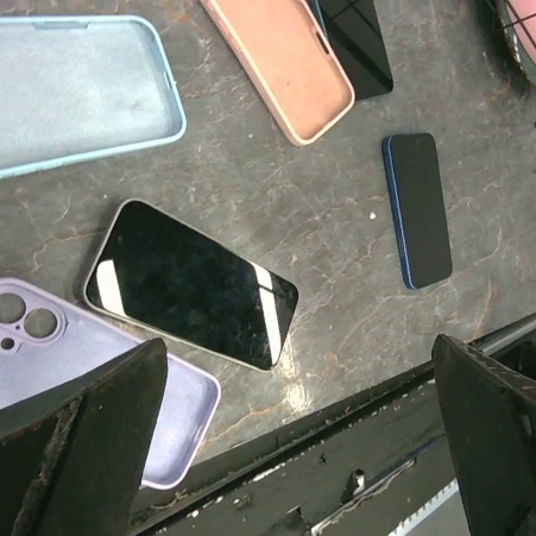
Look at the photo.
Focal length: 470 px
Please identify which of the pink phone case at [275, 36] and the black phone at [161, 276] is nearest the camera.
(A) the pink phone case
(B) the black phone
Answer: (B)
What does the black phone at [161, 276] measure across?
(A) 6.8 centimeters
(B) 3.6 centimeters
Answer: (A)
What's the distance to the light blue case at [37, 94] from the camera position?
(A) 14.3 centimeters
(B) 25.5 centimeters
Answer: (B)
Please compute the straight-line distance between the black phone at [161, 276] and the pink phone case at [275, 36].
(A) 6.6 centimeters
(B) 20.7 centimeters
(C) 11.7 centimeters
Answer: (B)
